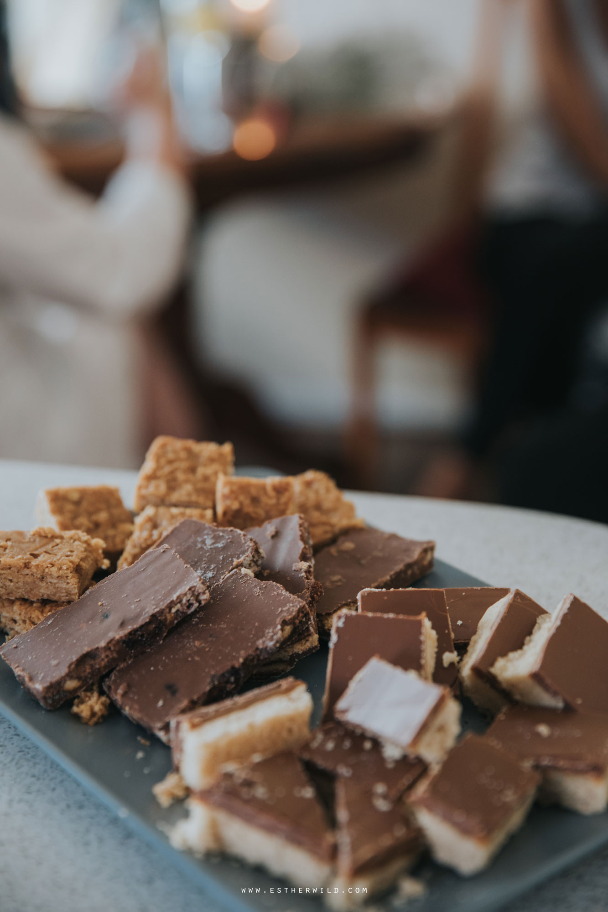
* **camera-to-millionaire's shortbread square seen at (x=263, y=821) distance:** 294 mm
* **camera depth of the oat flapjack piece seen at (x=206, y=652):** 355 mm
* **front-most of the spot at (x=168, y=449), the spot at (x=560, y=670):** the spot at (x=560, y=670)
